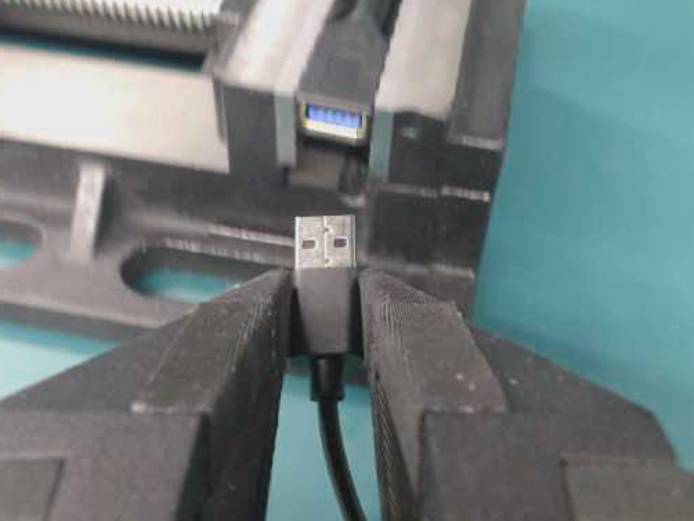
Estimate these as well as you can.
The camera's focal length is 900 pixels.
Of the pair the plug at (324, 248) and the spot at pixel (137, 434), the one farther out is the plug at (324, 248).
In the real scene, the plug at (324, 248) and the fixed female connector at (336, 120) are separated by 2.1 inches, point to point.
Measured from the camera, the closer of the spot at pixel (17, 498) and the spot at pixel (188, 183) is the spot at pixel (17, 498).
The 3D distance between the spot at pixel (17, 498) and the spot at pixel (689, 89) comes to 11.6 inches.
